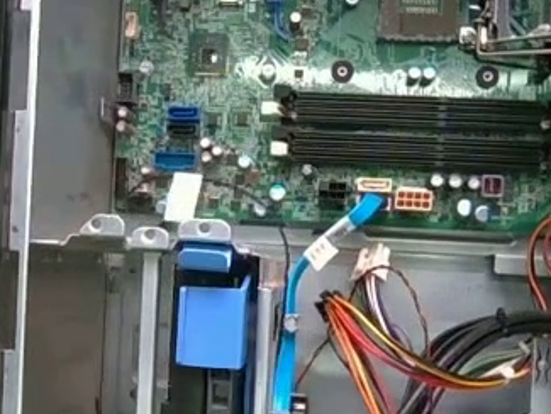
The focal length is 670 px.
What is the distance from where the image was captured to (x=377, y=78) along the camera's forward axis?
366 millimetres

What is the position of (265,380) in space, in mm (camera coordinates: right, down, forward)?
(-4, 59, 225)

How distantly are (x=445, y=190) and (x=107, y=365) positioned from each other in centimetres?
21.0

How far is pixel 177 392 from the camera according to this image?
22.1cm

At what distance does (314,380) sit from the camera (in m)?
0.365

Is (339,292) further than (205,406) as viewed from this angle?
Yes

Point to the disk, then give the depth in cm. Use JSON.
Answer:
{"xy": [212, 326], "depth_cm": 21.8}

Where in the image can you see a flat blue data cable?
[289, 328]

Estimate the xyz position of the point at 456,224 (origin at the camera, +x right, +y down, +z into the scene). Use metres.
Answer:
(0.096, 0.010, 0.356)

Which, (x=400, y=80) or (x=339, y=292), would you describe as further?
(x=400, y=80)

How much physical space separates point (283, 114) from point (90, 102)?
0.319 ft

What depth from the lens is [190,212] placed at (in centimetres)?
30.2

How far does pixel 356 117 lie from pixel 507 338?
0.450 ft

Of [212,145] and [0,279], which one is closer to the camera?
[0,279]

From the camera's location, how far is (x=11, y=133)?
217mm

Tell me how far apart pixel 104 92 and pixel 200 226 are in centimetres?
16.5

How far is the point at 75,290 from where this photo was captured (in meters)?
0.327

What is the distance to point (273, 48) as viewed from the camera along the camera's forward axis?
0.372m

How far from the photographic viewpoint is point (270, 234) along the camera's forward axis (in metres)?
0.366
